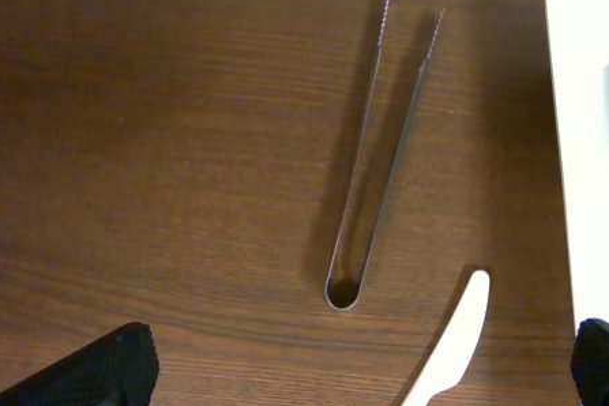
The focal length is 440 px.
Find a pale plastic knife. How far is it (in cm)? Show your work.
Position in the image: (440, 376)
Edge pixels: (433, 351), (465, 369)
Apparent span = sqrt((465 - 433)^2 + (369 - 351)^2) = 37 px
Real span: about 2.3 cm
Distance from the camera = focal length * real span / apparent span = 440 * 2.3 / 37 = 27.4 cm
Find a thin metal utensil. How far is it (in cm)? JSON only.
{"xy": [349, 285], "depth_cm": 28.6}
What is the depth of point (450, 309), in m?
0.284
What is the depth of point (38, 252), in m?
0.284
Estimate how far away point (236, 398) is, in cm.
26.6
